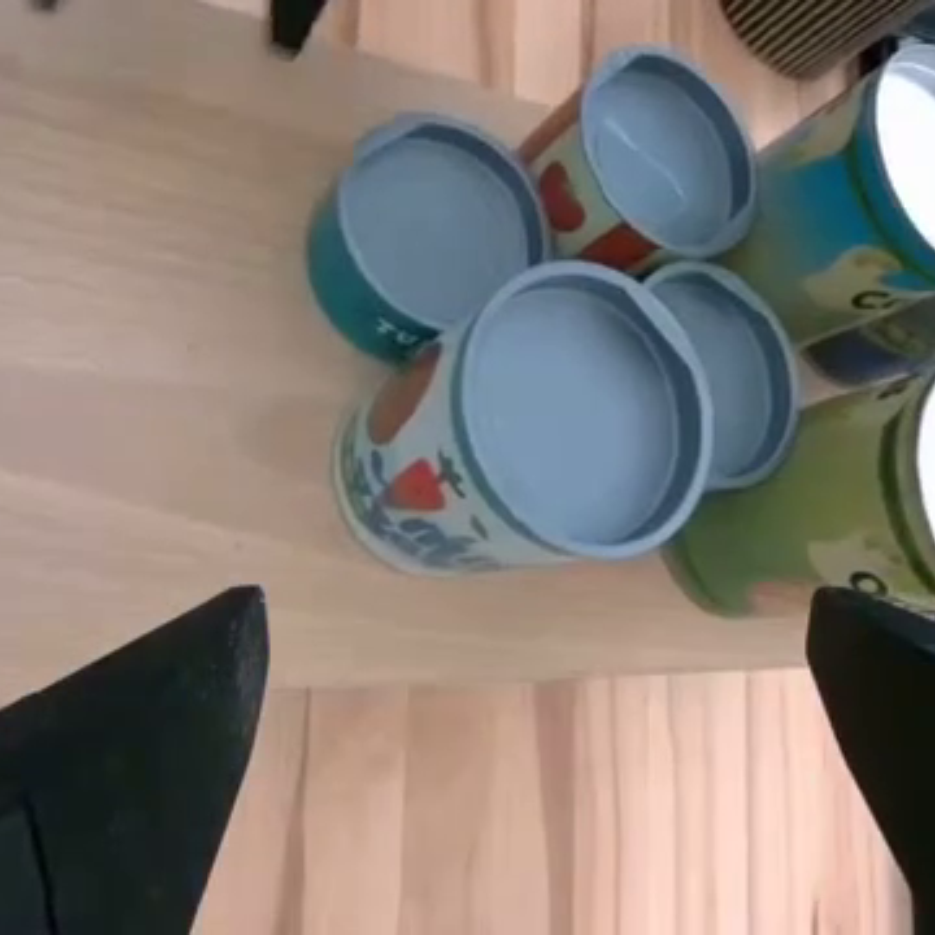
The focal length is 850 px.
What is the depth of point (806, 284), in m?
0.25
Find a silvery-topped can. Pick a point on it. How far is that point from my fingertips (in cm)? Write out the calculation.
Where the fingertips would meet: at (556, 617), depth ~ 10.9 cm
Silvery-topped can: at (637, 154), depth ~ 23.8 cm
Ahead = object depth - fingertip depth = 23.8 - 10.9 = 12.9 cm
Right of the fingertips ~ 3.6 cm
Down from the fingertips ~ -10.9 cm
Distance = sqrt(ahead**2 + right**2 + down**2) = sqrt(12.9**2 + 3.6**2 + (-10.9)**2) = 17.3 cm
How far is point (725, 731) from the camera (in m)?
0.47
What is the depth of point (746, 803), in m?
0.47
